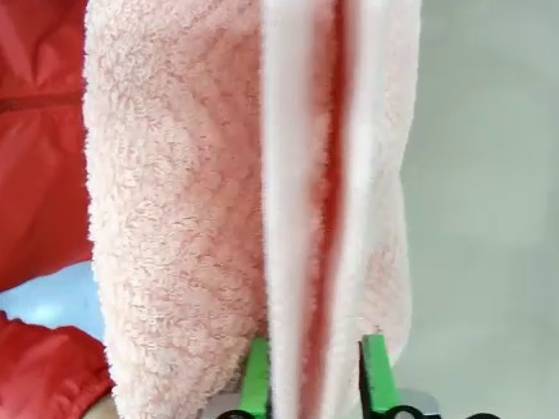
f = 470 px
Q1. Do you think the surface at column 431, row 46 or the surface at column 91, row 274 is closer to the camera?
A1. the surface at column 431, row 46

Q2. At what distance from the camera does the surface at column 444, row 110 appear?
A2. 46.7 cm

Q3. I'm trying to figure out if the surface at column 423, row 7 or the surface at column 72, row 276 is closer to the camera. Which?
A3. the surface at column 423, row 7

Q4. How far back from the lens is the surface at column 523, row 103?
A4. 43.0 cm

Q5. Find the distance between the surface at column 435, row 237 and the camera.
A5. 49.0 cm

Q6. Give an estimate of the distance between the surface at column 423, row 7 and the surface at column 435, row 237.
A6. 25.6 cm

